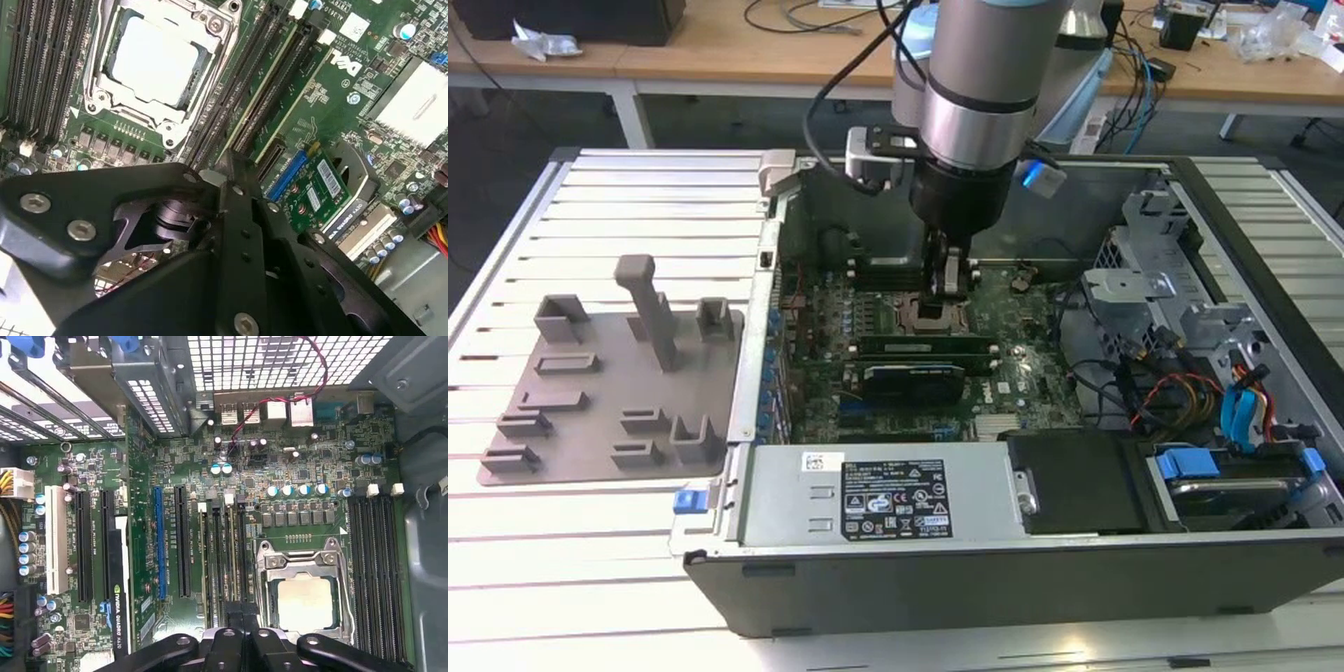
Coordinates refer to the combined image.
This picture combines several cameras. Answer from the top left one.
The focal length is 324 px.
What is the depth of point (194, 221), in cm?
11.8
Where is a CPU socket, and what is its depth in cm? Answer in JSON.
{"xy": [153, 58], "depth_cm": 18.8}
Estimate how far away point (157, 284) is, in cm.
7.5
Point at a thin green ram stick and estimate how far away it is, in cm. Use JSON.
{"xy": [287, 99], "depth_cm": 18.6}
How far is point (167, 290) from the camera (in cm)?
7.4
